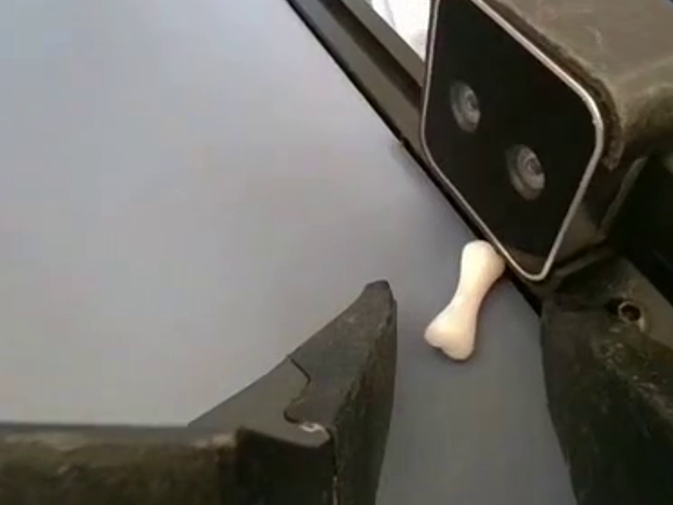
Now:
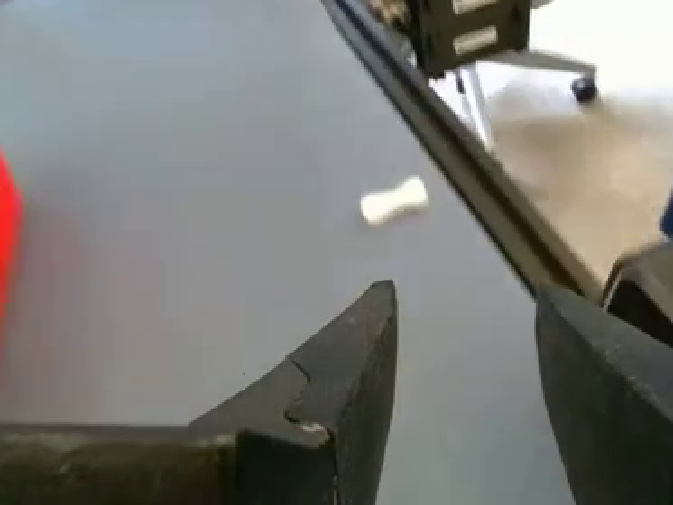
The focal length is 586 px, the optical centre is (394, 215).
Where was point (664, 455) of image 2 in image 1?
on the gripper
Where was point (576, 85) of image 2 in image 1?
hidden
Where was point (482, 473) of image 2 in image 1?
[315, 289]
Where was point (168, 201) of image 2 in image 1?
out of view
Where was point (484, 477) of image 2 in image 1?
[317, 293]
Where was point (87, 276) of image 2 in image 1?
out of view
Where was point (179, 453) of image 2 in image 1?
on the gripper
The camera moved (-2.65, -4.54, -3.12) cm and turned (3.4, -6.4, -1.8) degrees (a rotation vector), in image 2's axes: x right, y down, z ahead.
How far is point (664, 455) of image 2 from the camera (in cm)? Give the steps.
Match in image 1: it moves with the camera, so can't triangulate
Depth ≈ 6.1 cm
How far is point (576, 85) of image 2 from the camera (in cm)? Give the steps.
Match in image 1: hidden, so can't triangulate
Depth ≈ 154.8 cm
